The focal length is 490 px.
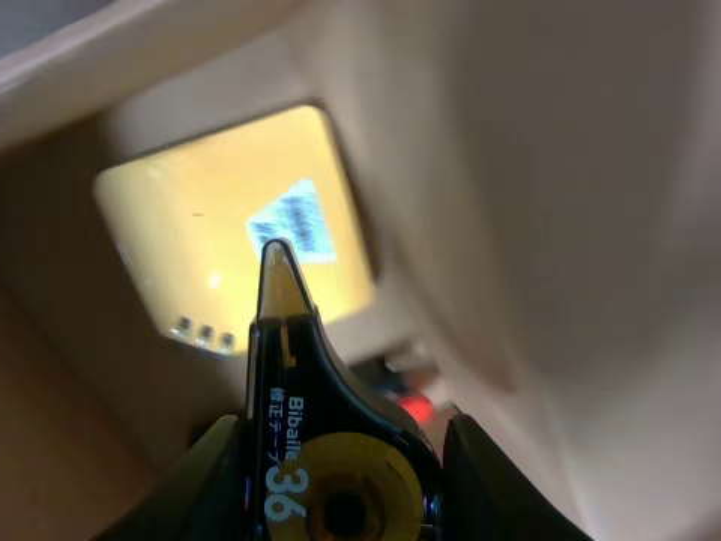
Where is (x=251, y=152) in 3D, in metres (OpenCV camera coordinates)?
(-0.037, -0.039, 0.162)

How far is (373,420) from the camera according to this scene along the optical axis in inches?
3.21

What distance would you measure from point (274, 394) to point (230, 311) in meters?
0.10

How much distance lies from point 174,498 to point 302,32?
15.5cm

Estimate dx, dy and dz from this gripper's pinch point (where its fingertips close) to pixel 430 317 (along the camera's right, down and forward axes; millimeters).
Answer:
(35, -13, 117)

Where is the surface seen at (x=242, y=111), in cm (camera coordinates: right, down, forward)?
(-4.2, -5.6, 17.1)

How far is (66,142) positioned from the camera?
15.8 centimetres

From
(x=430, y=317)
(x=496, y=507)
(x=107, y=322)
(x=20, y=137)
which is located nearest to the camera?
(x=496, y=507)

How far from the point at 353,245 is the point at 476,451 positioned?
0.377 feet

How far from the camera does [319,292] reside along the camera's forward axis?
0.18 m

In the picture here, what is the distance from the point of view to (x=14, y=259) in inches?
6.48

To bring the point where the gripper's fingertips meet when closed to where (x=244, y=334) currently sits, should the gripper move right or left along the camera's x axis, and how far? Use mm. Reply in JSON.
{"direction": "left", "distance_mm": 39}

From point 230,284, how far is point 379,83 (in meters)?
0.09

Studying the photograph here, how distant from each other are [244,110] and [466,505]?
0.474 ft

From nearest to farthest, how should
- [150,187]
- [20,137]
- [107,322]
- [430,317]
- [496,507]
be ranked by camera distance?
1. [496,507]
2. [20,137]
3. [150,187]
4. [107,322]
5. [430,317]

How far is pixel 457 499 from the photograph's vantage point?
8.2cm

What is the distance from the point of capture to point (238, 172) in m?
0.16

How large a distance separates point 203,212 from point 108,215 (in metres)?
0.03

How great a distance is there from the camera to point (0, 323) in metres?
0.16

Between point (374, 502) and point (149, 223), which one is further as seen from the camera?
point (149, 223)

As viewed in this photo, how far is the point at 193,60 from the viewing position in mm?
160

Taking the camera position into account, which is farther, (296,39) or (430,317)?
(430,317)

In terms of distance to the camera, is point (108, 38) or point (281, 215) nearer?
point (108, 38)

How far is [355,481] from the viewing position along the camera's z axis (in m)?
0.08

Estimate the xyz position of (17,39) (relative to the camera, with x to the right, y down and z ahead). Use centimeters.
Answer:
(-10.7, -7.2, 14.6)

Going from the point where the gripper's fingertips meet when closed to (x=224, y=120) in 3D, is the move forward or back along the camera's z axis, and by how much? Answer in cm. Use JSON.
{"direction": "forward", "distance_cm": 7.5}

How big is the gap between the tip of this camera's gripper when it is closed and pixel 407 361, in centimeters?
12.0
